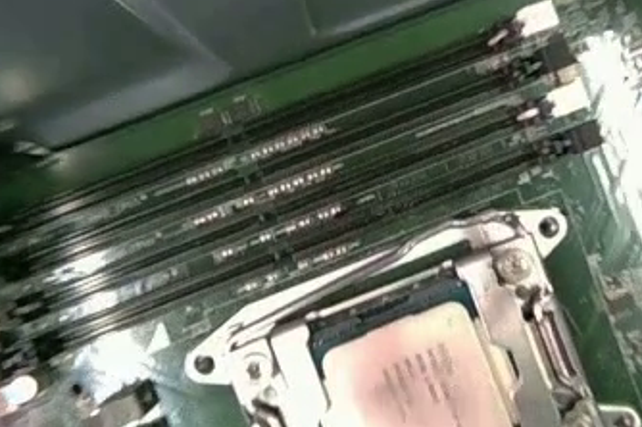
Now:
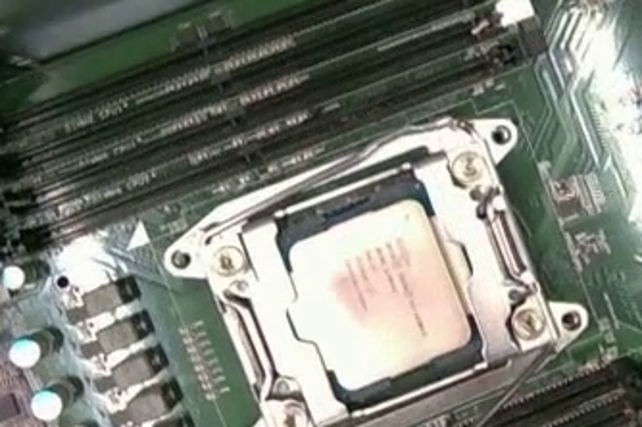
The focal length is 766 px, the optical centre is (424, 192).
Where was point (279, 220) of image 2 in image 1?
[311, 322]
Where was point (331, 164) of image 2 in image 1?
[366, 260]
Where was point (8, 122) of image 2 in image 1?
[18, 219]
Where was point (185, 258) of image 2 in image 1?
[209, 363]
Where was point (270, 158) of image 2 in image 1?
[300, 255]
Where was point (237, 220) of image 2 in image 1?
[265, 322]
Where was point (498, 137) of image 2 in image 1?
[545, 229]
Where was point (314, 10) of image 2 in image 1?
[348, 95]
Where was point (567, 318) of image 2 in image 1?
[619, 423]
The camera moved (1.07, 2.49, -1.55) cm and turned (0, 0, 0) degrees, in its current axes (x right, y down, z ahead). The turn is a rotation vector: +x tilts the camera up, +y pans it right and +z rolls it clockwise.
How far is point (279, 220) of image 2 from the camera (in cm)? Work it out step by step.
In image 1: (311, 322)
Lens distortion: small
Without the rotation = (311, 322) rotated by (0, 0, 0) degrees = (311, 322)
Parallax in y = 322 - 220 = 102 px
Pixels from centre = 322 - 192 = 130 px
Depth = (focal length · move down - pixels from centre · move ahead) / parallax = (766 · 2.49 - 130 · (-1.55)) / 102 = (1907.34 - (-201.5)) / 102 = 2108.84 / 102 = 20.7 cm
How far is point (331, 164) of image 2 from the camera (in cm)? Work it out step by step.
In image 1: (366, 260)
Lens distortion: small
Without the rotation = (366, 260) rotated by (0, 0, 0) degrees = (366, 260)
Parallax in y = 260 - 164 = 96 px
Pixels from centre = 260 - 192 = 68 px
Depth = (focal length · move down - pixels from centre · move ahead) / parallax = (766 · 2.49 - 68 · (-1.55)) / 96 = (1907.34 - (-105.4)) / 96 = 2012.74 / 96 = 21.0 cm
